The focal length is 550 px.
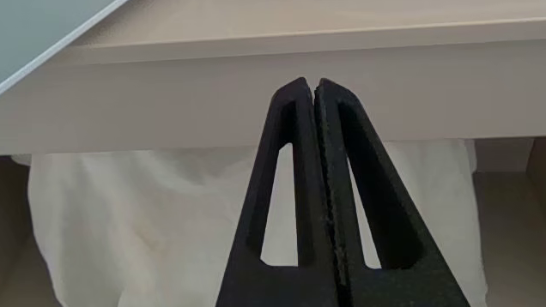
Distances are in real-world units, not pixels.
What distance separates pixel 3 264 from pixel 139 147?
0.526 metres

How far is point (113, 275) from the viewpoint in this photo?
0.699 metres

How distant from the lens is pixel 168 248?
65.8 cm

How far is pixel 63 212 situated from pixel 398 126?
1.344 ft

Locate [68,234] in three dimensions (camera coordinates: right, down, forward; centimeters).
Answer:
(-23.9, 9.3, 65.3)

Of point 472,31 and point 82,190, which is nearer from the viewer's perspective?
point 472,31

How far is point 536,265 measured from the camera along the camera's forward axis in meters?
0.771

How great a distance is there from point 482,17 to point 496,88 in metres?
0.057

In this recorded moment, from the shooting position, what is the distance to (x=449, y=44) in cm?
34.9

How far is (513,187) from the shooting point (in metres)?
0.860

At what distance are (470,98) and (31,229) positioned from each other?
759mm

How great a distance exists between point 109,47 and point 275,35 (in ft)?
0.358

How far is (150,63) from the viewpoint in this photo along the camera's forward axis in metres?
0.371

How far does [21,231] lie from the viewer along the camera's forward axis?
88.4cm

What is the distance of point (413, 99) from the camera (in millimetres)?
387

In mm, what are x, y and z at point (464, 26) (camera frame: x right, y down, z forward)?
(118, -79, 342)

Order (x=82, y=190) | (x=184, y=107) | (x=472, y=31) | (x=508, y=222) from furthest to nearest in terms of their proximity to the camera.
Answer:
(x=508, y=222), (x=82, y=190), (x=184, y=107), (x=472, y=31)

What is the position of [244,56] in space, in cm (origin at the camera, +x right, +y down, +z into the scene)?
(-1.9, -6.4, 36.4)

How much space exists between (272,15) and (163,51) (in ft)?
0.249

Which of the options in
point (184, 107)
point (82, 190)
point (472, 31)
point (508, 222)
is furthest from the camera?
point (508, 222)

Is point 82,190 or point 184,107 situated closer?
point 184,107

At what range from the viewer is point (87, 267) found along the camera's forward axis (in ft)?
2.255

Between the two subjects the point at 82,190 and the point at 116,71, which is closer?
the point at 116,71
